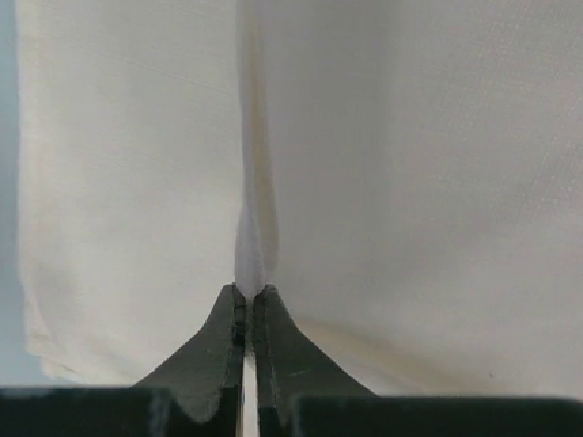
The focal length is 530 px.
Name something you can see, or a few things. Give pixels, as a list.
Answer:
- cloth [250, 262]

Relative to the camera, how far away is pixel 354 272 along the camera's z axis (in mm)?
185

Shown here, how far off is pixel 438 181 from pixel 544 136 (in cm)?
3.1

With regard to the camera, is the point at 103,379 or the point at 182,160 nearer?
the point at 182,160

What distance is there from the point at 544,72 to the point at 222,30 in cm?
9.3

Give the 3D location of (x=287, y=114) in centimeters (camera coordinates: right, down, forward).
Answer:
(-0.2, -3.3, 16.9)

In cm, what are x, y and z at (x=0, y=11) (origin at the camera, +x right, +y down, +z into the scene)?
(-10.2, -7.3, 18.0)

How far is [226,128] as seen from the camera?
0.177m

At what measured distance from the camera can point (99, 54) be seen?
178mm

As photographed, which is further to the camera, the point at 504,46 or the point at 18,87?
the point at 18,87

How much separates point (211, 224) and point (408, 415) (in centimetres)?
16.4

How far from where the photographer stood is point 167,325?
8.63 inches

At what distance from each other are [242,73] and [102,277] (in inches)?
4.21

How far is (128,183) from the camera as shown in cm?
19.6

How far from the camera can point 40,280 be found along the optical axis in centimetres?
22.7

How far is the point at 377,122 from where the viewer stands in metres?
0.164

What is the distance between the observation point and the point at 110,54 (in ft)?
0.581

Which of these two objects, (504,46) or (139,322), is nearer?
(504,46)
